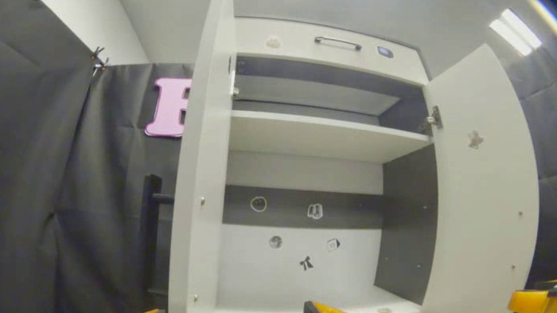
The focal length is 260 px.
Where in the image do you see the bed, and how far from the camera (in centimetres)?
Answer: not in view
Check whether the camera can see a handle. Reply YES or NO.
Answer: YES
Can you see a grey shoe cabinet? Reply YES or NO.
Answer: YES
